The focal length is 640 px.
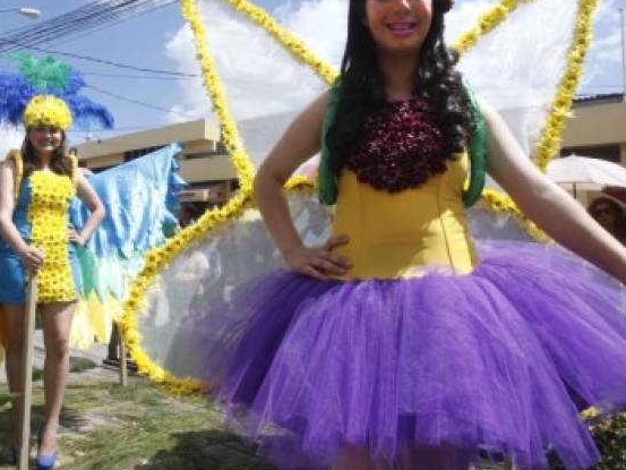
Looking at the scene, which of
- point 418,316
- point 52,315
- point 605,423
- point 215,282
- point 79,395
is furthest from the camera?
point 79,395

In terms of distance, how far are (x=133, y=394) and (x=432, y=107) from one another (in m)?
3.56

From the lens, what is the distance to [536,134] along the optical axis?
6.97 feet

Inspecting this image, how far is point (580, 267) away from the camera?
5.53 ft

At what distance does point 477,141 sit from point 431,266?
0.33 metres

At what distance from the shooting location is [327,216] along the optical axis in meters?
2.11

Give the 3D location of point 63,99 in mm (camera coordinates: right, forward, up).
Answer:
(-1373, 3391, 750)

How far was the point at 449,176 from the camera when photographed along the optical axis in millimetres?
1530

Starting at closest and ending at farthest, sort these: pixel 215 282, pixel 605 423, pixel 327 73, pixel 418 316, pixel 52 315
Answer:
pixel 418 316 → pixel 605 423 → pixel 215 282 → pixel 327 73 → pixel 52 315

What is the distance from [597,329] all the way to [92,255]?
2930 mm

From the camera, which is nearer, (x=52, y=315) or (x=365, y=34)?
(x=365, y=34)

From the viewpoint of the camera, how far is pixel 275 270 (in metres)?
1.76

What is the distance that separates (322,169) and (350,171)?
0.27ft

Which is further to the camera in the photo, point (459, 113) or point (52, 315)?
point (52, 315)

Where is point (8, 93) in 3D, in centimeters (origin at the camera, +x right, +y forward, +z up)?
(-162, 325, 76)

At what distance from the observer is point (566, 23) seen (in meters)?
2.13

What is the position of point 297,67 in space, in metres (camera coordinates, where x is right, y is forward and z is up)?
(-0.06, 2.36, 0.62)

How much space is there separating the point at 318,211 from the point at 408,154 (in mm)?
679

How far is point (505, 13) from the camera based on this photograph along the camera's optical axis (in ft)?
7.37

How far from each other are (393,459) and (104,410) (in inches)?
130

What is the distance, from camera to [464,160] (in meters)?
1.54

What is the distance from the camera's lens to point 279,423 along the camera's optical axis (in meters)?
1.23

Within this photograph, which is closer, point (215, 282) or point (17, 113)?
point (215, 282)
